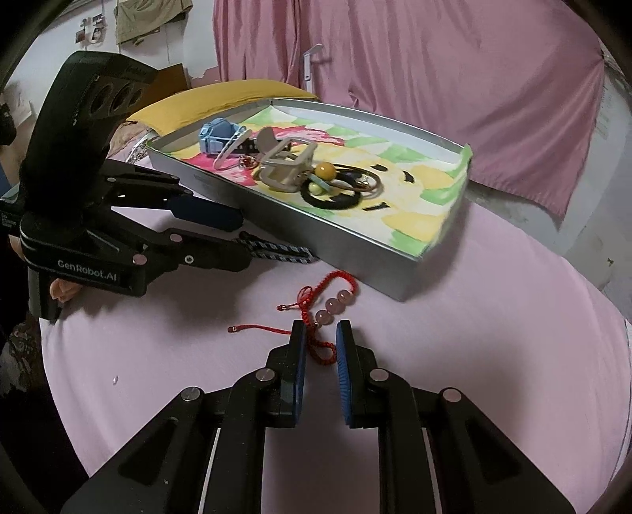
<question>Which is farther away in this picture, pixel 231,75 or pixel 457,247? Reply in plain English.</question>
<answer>Between pixel 457,247 and pixel 231,75, the one that lies farther from the camera is pixel 231,75.</answer>
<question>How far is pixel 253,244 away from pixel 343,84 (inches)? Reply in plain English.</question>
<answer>The straight-line distance between pixel 253,244 and pixel 343,84 is 55.1 inches.</answer>
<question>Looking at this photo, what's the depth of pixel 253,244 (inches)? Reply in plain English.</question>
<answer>The camera sees pixel 253,244 at a depth of 6.4 inches.</answer>
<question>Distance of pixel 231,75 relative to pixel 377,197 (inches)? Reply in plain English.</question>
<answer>The distance of pixel 377,197 from pixel 231,75 is about 81.4 inches.</answer>
